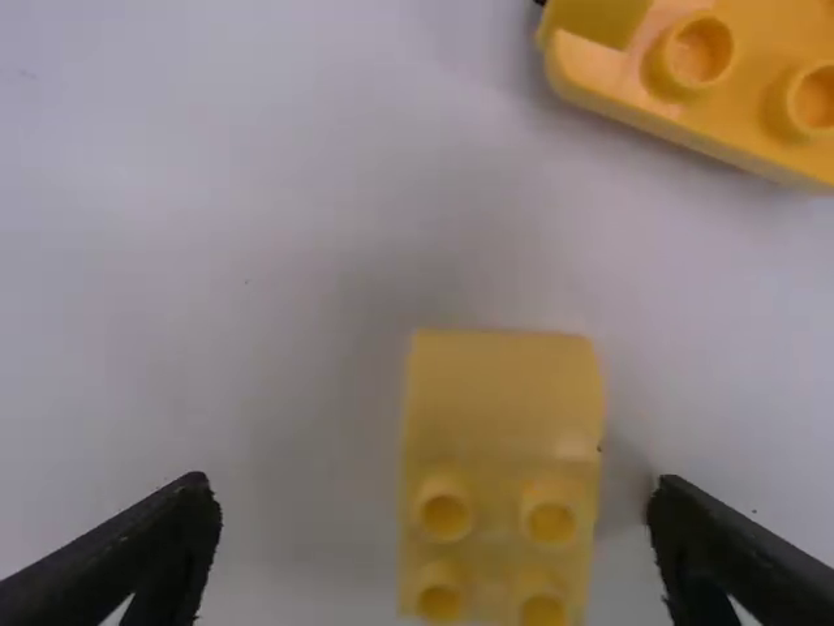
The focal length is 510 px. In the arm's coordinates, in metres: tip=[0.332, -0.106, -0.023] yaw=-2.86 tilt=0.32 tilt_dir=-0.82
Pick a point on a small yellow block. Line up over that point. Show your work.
Small yellow block: at (502, 406)
Where the gripper would land: (430, 502)
Offset right in the image ≈ 0.013 m
Offset up in the image ≈ 0.023 m
Image right, in the arm's axes = (cos(yaw), sin(yaw)) = (cos(-2.86), sin(-2.86)) = (-0.961, -0.278)
Image up, in the arm's axes = (-sin(yaw), cos(yaw)) = (0.278, -0.961)
Move = offset right × image right + offset up × image up = 0.013 × (-0.961, -0.278) + 0.023 × (0.278, -0.961) = (-0.006, -0.026) m
New position = tip + move = (0.332, -0.106) + (-0.006, -0.026) = (0.326, -0.132) m
Distance to move = √((-0.006)² + (-0.026)²) = 0.027 m
Lined up before moving (within 0.02 m)? 0.027 ≥ 0.02, so no
